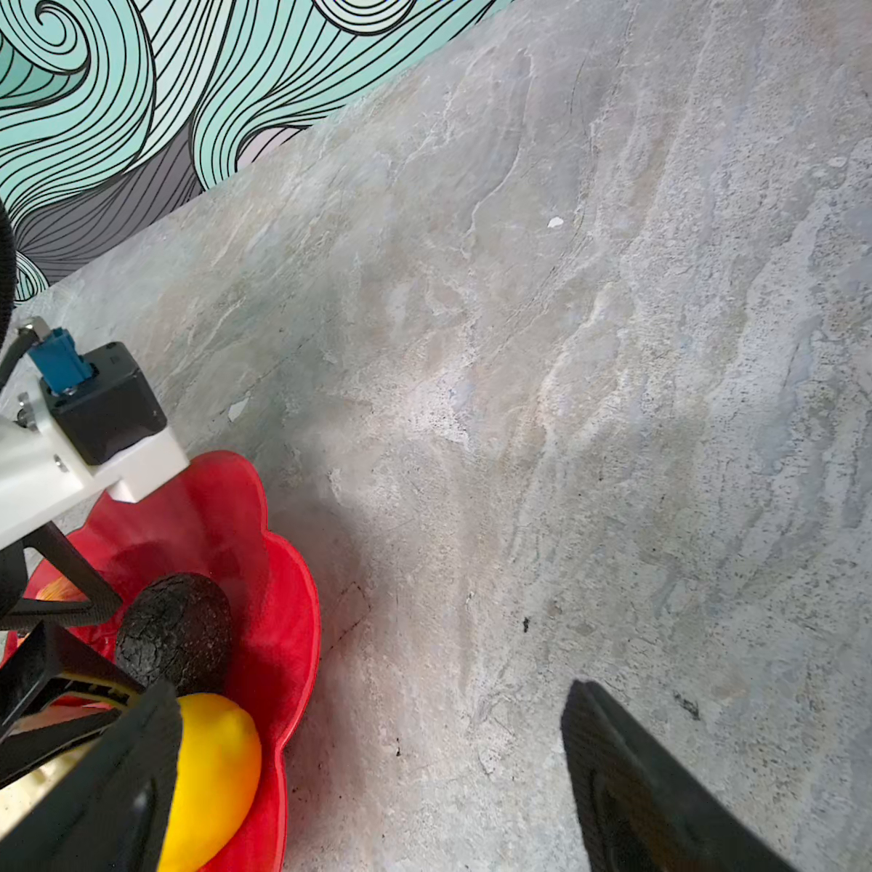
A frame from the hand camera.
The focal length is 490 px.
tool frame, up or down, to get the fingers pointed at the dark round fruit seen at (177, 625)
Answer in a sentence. For pointing at the dark round fruit seen at (177, 625), the required vertical shift in the tool frame is down.
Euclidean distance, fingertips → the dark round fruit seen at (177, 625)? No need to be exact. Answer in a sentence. The separation between the fingertips and the dark round fruit seen at (177, 625) measures 17 cm.
